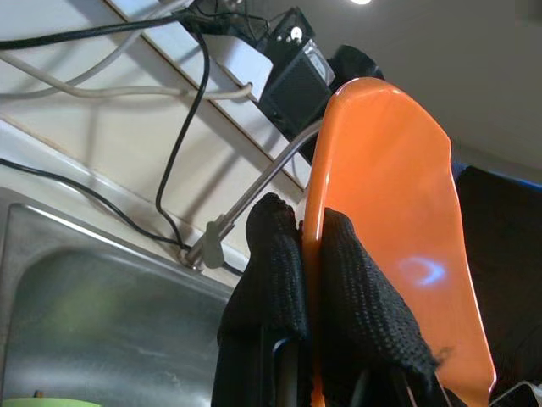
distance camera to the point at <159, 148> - 43.9 cm
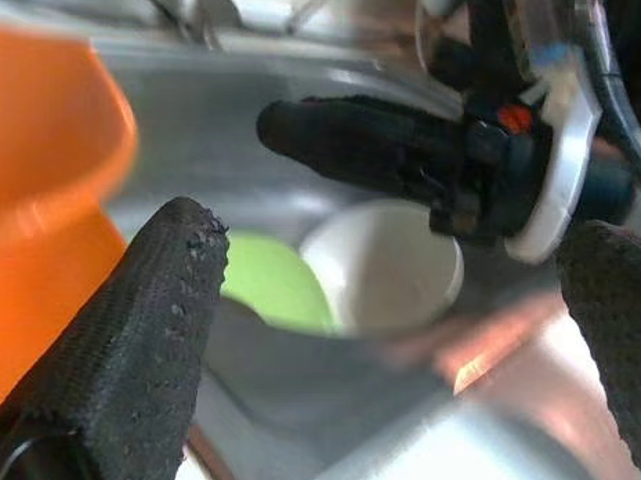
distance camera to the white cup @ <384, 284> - 54.8 cm
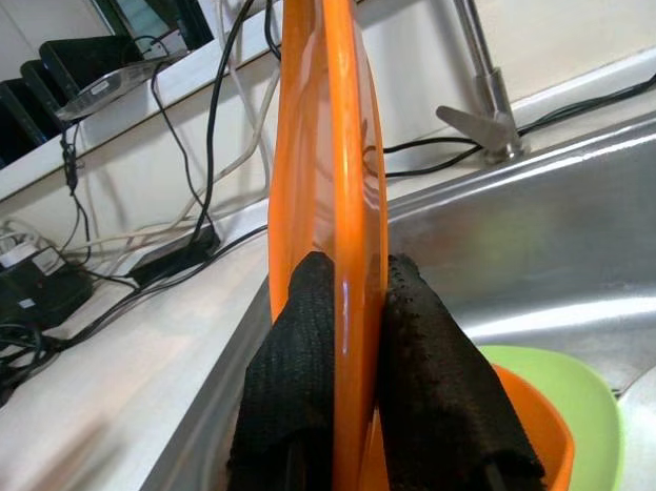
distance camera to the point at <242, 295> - 43.3 cm
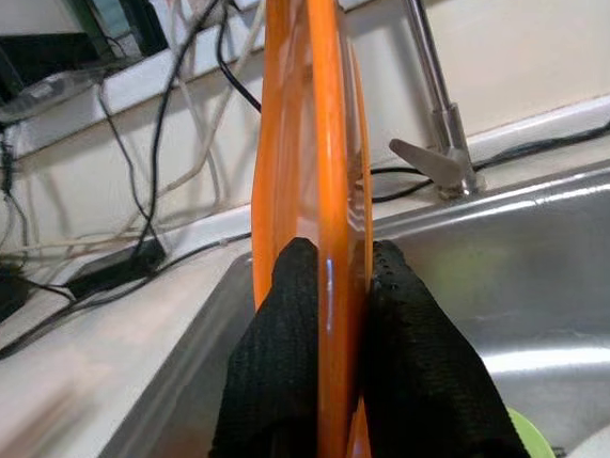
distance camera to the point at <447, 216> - 38.2 cm
